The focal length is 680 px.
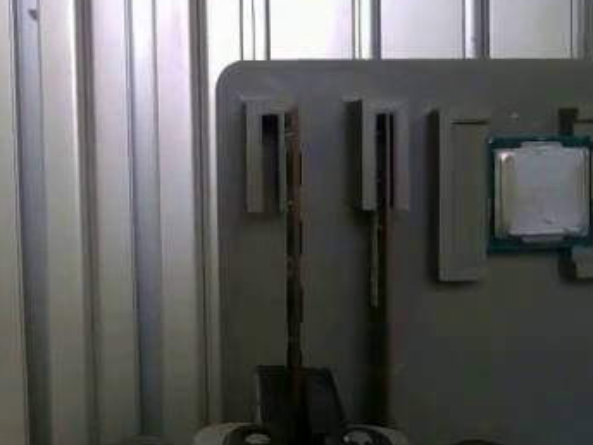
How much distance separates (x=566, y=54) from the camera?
0.243 metres

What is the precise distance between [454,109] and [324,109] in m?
0.042

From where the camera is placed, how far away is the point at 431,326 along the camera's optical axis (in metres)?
0.243

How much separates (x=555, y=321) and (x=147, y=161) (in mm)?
153

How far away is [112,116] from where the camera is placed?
0.754ft

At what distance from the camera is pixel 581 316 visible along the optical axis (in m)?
0.249

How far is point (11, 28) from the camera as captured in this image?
22.2 cm

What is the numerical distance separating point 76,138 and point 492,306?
15.5cm

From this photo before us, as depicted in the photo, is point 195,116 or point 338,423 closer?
point 338,423

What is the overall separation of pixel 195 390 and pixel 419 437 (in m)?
0.080

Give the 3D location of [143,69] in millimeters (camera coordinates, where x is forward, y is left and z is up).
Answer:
(230, 53, 53)

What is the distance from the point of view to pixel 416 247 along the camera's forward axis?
239 mm

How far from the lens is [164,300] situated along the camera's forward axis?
0.237 m

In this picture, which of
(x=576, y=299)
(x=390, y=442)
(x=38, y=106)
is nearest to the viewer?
(x=390, y=442)

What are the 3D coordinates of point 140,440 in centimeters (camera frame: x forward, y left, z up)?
(11.2, 2.6, -3.6)

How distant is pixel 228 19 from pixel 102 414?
145 mm

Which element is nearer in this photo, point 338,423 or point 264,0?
point 338,423

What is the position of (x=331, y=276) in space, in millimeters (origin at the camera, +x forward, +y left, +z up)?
(237, -12, -18)

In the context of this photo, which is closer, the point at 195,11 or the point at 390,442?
the point at 390,442

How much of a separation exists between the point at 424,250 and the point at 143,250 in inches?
3.83

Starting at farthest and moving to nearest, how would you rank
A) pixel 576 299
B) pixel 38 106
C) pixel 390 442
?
pixel 576 299, pixel 38 106, pixel 390 442

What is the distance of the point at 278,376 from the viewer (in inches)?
6.27

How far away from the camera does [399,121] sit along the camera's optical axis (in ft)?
0.702
